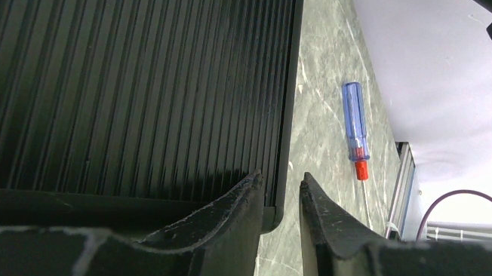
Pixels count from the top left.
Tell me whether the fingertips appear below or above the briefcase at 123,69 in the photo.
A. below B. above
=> A
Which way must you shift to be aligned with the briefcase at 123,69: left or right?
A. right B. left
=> B
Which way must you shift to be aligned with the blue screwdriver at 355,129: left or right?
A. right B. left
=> A
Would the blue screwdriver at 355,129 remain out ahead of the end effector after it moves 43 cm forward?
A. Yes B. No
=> B
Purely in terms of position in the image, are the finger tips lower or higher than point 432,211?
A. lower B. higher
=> B
